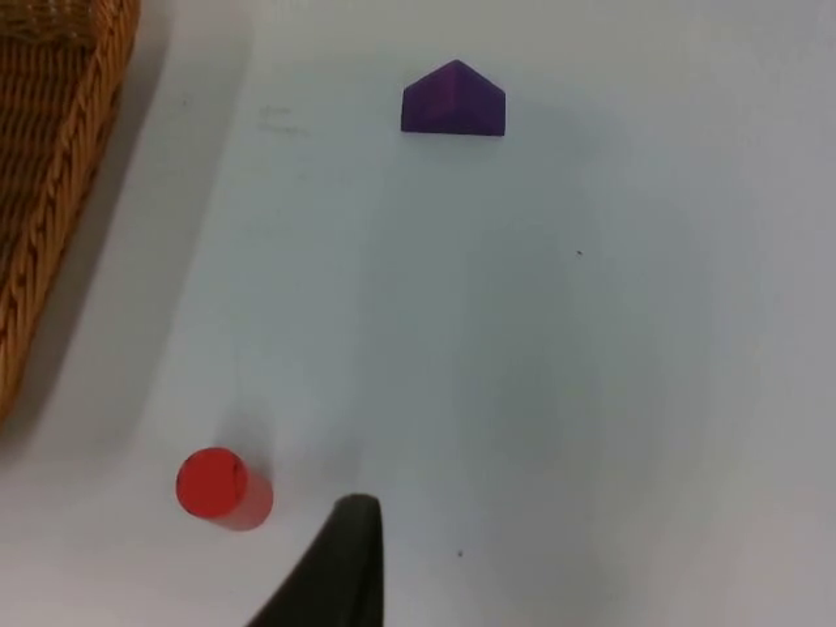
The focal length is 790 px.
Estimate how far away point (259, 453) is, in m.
0.39
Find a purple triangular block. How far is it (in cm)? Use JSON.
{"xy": [453, 99], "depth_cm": 42.6}
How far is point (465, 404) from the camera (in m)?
0.40
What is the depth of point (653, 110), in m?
0.46
